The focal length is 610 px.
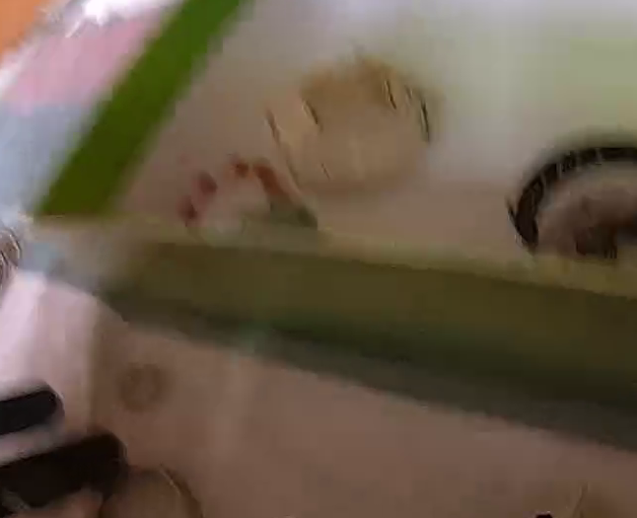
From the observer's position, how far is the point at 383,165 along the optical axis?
0.230 metres

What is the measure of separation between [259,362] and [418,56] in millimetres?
161

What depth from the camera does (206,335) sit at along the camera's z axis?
244 millimetres

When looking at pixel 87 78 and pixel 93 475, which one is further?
pixel 87 78

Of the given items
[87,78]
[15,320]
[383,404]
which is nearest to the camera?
[383,404]

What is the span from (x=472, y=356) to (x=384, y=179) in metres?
0.096

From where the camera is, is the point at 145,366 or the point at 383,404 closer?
the point at 383,404

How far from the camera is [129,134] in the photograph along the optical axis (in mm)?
265

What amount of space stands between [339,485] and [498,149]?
13.6 centimetres

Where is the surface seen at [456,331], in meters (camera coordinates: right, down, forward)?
(0.034, 0.018, 0.149)

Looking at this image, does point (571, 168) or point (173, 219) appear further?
point (173, 219)

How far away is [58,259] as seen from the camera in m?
0.345

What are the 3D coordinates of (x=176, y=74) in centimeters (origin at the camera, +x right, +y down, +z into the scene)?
(-7.0, -9.1, 28.1)

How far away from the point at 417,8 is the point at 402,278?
8.72 inches

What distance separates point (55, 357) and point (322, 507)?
183 mm

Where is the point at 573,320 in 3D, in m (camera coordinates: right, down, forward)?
(0.052, 0.011, 0.116)

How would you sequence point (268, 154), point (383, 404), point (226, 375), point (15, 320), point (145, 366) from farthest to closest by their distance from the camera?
point (15, 320) > point (268, 154) > point (145, 366) > point (226, 375) > point (383, 404)

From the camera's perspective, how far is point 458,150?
23.2 cm

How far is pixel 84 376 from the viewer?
0.894 feet

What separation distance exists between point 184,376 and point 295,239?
0.391ft

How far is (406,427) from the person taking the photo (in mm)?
180

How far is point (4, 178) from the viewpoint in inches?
18.61

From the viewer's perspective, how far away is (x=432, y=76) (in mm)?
265
